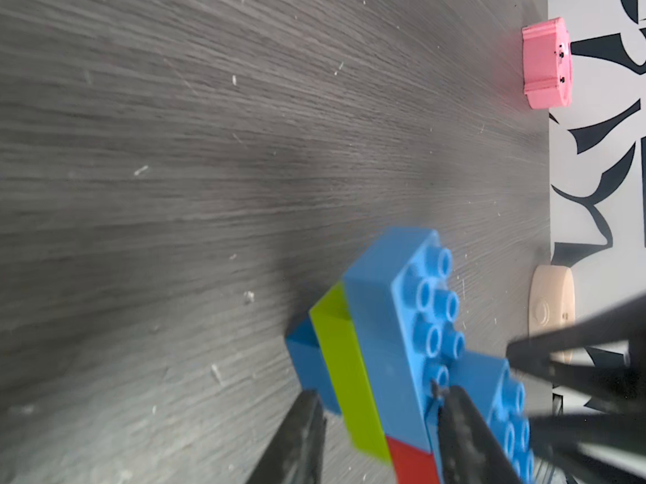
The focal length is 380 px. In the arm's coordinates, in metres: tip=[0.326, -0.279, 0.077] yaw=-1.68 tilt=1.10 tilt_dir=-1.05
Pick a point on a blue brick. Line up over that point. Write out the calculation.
Blue brick: pixel (405, 305)
Going straight down, the gripper lands at: (227, 366)
Gap right in the image ~ 0.011 m
Gap up in the image ~ 0.022 m
Image right, in the arm's axes = (cos(yaw), sin(yaw)) = (cos(-1.68), sin(-1.68)) = (-0.109, -0.994)
Image up, in the arm's axes = (-sin(yaw), cos(yaw)) = (0.994, -0.109)
Move = gap right * image right + gap up * image up = 0.011 * (-0.109, -0.994) + 0.022 * (0.994, -0.109) = (0.021, -0.013) m
Target = tip + move = (0.326, -0.279) + (0.021, -0.013) = (0.347, -0.292) m
Length of the move = sqrt(0.021**2 + (-0.013)**2) = 0.025 m
Already lined up (within 0.02 m)? 0.025 >= 0.02, so no
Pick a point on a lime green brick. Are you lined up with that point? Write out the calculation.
Lime green brick: pixel (359, 410)
Going straight down, the gripper lands at: (227, 366)
Gap right in the image ~ 0.024 m
Gap up in the image ~ -0.014 m
Image right, in the arm's axes = (cos(yaw), sin(yaw)) = (cos(-1.68), sin(-1.68)) = (-0.109, -0.994)
Image up, in the arm's axes = (-sin(yaw), cos(yaw)) = (0.994, -0.109)
Move = gap right * image right + gap up * image up = 0.024 * (-0.109, -0.994) + (-0.014) * (0.994, -0.109) = (-0.017, -0.022) m
Target = tip + move = (0.326, -0.279) + (-0.017, -0.022) = (0.309, -0.301) m
Length of the move = sqrt((-0.017)**2 + (-0.022)**2) = 0.028 m
Lined up (within 0.02 m)? 0.028 >= 0.02, so no
